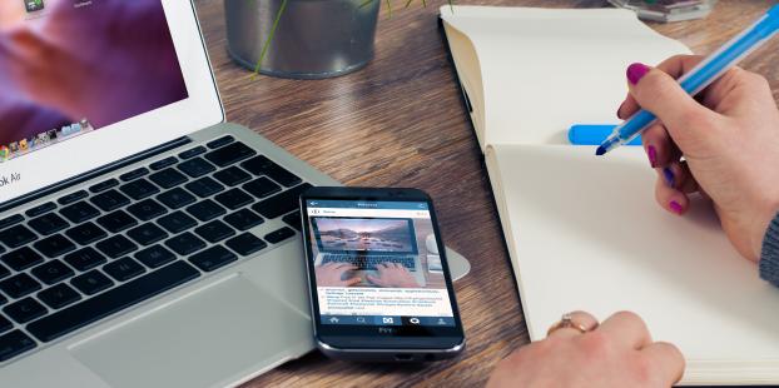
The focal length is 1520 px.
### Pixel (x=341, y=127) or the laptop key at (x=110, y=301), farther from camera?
Pixel (x=341, y=127) is the more distant one.

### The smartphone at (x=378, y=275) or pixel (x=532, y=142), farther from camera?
Pixel (x=532, y=142) is the more distant one.

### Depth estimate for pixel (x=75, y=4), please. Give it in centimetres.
Estimated at 97.9 cm.

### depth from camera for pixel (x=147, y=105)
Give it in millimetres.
1018 mm from the camera.

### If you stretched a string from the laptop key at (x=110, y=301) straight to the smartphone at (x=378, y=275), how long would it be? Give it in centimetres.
Best guess: 15.8 cm.

